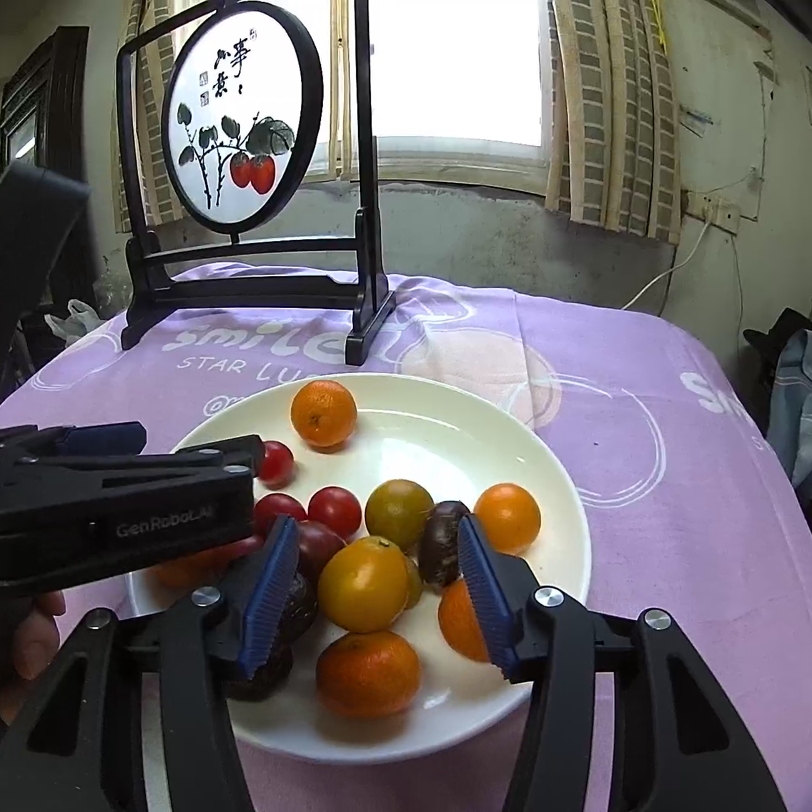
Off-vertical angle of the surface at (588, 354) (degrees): 90°
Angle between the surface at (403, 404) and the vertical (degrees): 55°
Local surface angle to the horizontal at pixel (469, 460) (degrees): 18°
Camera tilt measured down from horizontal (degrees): 38°
